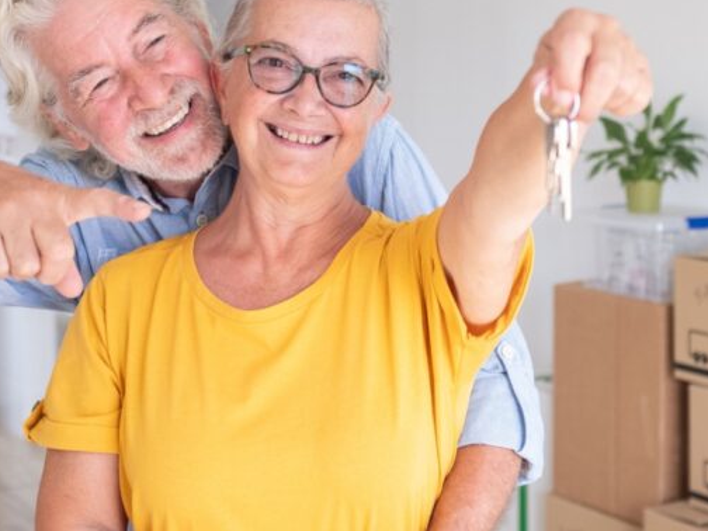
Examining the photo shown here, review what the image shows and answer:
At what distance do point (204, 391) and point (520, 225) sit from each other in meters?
0.38

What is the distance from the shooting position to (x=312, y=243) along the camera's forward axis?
58.1 inches

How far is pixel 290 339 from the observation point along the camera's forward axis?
1402mm

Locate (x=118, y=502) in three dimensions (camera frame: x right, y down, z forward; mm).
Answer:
(-247, 248, 1526)

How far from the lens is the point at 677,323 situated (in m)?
3.65

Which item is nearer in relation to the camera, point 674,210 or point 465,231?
point 465,231

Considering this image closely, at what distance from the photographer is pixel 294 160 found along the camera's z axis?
4.60 ft

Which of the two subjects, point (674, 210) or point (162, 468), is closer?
point (162, 468)

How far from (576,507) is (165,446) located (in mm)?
2851

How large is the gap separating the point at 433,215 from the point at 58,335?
4757 mm

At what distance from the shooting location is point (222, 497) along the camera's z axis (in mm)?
1399

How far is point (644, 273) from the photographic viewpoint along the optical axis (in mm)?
3870

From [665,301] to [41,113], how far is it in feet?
7.77

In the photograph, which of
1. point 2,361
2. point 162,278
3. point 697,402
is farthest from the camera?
point 2,361

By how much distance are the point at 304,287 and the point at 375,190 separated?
0.28 metres

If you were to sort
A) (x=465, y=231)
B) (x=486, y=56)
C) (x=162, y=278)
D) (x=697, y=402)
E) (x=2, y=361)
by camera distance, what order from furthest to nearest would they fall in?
(x=2, y=361), (x=486, y=56), (x=697, y=402), (x=162, y=278), (x=465, y=231)

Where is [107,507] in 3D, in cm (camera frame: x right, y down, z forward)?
(-26, 25, 152)

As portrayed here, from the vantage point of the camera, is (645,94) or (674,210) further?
(674,210)

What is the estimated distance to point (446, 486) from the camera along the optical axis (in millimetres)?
1457

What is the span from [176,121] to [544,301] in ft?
10.6

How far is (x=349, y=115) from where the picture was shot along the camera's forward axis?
1.40 metres

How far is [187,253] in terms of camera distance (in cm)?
152

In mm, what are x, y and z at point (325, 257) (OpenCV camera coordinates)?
(-29, -8, 1462)
